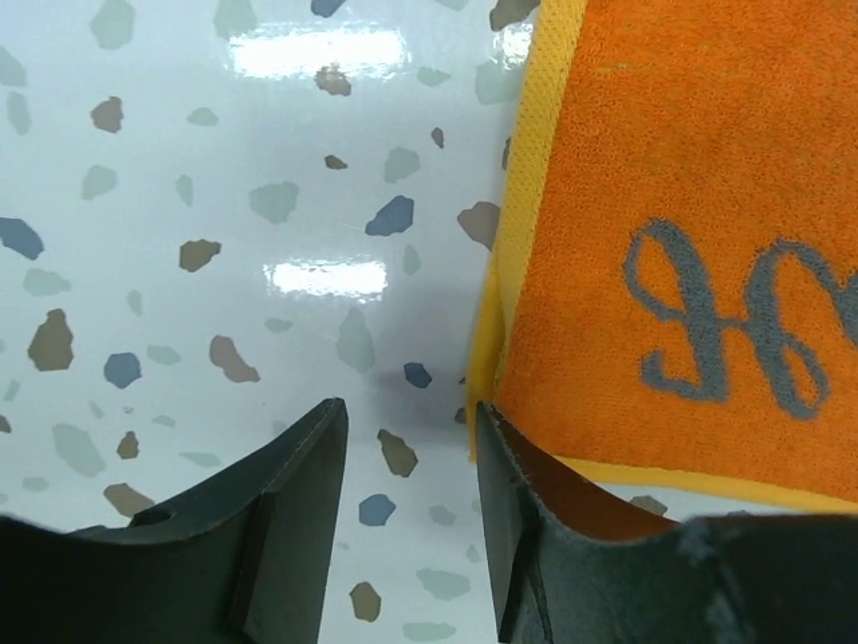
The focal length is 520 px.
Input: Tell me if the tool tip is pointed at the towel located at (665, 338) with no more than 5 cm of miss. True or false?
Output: false
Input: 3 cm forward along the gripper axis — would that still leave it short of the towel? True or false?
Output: false
